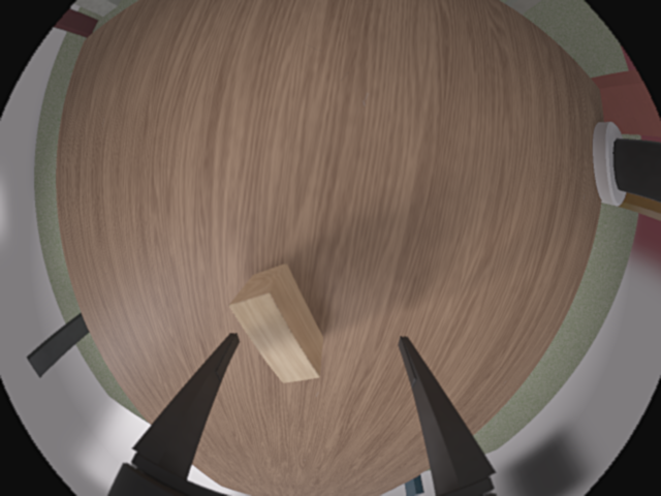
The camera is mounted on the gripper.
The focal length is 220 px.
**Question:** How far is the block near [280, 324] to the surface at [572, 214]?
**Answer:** 24.4 centimetres.

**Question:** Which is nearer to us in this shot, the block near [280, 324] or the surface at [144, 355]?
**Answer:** The block near [280, 324].

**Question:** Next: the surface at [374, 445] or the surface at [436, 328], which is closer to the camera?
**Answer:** The surface at [436, 328].

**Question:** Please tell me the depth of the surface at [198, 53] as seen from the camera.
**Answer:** 8.4 centimetres.

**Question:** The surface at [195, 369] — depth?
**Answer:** 16.3 centimetres.

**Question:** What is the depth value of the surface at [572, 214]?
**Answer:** 10.6 centimetres.

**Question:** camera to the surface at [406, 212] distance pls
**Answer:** 11.4 centimetres.

